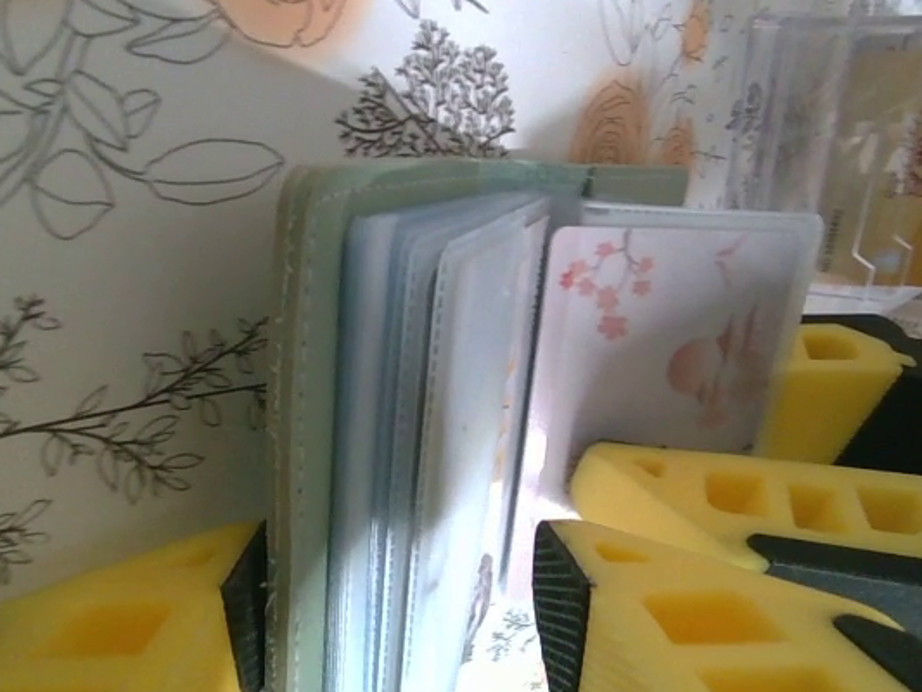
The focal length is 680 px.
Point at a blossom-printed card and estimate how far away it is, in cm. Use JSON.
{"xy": [668, 320], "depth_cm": 13.3}
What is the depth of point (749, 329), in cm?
13.4
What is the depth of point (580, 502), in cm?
13.8
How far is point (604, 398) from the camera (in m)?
0.14
